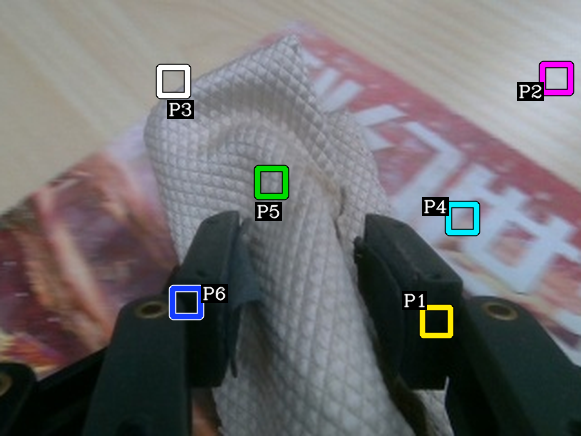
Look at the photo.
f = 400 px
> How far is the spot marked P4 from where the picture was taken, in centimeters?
About 12.6 cm
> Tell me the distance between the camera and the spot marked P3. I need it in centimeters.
About 15.7 cm
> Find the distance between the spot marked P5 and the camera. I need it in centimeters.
About 9.2 cm
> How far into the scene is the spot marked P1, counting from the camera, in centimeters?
About 7.0 cm
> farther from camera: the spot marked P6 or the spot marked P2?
The spot marked P2
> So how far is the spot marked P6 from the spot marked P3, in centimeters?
About 11.8 cm
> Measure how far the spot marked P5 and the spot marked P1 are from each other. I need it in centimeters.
About 4.5 cm
